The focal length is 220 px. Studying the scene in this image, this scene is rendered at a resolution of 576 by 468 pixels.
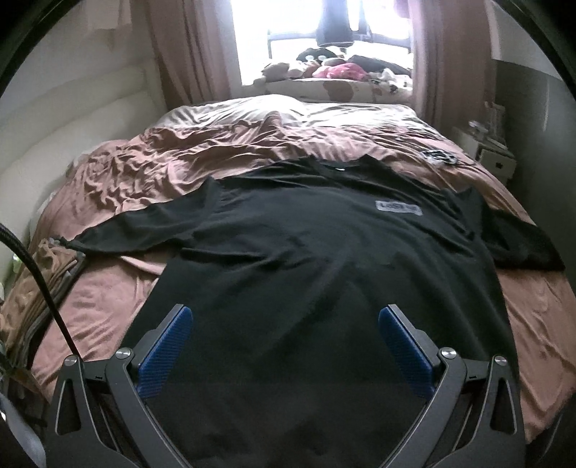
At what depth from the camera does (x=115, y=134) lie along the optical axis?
105.8 centimetres

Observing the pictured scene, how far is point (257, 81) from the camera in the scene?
1400mm

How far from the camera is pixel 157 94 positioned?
133.2 centimetres

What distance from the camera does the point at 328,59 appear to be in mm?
1501

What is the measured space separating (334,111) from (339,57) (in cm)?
113.5

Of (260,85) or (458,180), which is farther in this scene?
(260,85)

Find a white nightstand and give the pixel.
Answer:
(497, 158)

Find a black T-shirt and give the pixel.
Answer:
(306, 245)

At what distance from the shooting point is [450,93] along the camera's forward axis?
1.062 meters

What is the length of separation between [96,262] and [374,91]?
1.801 meters

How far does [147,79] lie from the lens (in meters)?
1.192

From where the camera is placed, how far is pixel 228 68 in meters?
1.341

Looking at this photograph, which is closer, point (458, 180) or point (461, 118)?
point (458, 180)

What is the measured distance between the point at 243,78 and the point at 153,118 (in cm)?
76.3

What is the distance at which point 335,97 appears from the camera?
140.1 centimetres

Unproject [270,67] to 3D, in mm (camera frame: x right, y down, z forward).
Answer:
(-125, -1287, 1333)

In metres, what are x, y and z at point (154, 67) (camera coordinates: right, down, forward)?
(-1.042, -1.371, 1.182)

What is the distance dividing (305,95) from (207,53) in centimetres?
82.4
